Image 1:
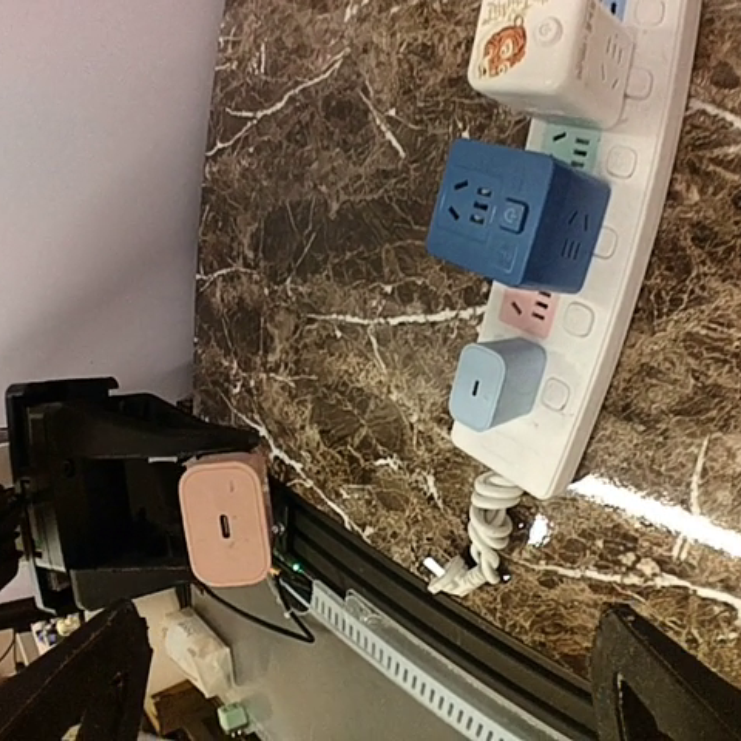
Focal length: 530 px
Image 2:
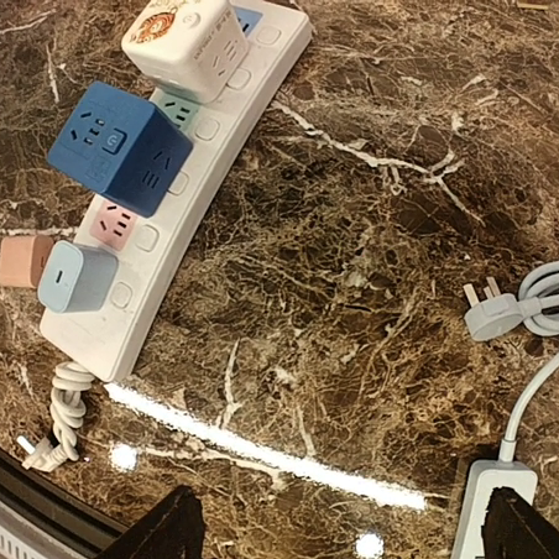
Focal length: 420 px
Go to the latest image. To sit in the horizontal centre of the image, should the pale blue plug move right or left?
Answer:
right
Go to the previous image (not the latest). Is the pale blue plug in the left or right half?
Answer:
right
